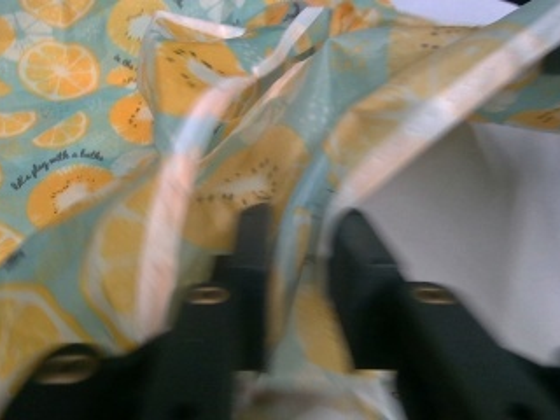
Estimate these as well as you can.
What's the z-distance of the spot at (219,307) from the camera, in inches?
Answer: 2.6 in.
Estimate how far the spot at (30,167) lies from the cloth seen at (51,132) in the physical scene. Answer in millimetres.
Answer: 27 mm.
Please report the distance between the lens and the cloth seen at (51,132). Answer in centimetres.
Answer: 22.3 cm.
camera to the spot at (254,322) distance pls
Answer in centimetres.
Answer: 7.5 cm.
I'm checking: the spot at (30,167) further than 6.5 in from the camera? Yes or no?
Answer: Yes.
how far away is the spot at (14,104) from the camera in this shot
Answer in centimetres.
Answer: 23.6 cm.
